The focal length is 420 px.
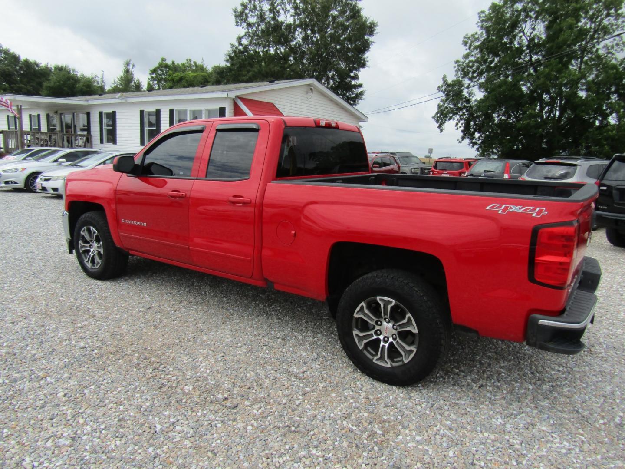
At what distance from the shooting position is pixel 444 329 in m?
2.69

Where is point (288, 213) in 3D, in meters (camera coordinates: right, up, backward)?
(-0.19, 0.16, -3.24)

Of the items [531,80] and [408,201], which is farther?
[531,80]

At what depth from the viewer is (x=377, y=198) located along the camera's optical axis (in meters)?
2.82

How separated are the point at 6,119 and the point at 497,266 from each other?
3687 cm

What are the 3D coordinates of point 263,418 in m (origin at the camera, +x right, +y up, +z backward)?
(-0.30, -1.14, -2.59)

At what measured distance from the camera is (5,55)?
5319 cm

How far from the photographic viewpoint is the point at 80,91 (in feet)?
154

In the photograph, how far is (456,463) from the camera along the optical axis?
2258 millimetres

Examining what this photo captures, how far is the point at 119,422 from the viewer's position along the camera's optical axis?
8.25 ft

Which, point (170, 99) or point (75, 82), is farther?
point (75, 82)

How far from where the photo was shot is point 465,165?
639 inches

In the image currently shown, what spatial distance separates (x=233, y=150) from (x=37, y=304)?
261 centimetres

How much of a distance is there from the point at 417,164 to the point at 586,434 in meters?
22.6

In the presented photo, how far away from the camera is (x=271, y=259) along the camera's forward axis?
3.40 metres

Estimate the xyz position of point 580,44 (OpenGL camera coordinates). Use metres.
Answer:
(16.38, 11.61, -25.53)

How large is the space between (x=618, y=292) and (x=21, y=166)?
55.2 feet

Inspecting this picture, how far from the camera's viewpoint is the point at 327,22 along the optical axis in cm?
3812

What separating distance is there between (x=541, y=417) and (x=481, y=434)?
48 cm

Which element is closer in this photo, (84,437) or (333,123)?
(84,437)

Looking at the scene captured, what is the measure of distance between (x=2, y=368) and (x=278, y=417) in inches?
82.7

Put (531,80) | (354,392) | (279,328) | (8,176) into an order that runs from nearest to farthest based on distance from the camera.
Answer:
1. (354,392)
2. (279,328)
3. (8,176)
4. (531,80)

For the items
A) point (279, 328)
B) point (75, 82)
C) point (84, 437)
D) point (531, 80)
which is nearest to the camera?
point (84, 437)
